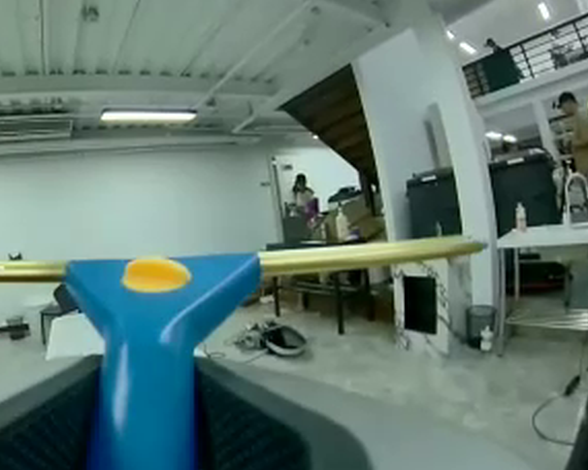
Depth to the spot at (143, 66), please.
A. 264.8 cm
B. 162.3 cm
A. 264.8 cm
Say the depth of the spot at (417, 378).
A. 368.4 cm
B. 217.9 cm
B. 217.9 cm
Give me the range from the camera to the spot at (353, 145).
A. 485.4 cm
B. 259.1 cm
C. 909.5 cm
A. 485.4 cm
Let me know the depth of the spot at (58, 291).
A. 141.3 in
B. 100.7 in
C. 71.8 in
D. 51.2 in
B. 100.7 in
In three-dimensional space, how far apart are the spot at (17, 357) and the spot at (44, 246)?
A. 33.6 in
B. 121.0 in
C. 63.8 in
C. 63.8 in
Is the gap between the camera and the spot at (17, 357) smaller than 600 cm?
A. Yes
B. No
A. Yes
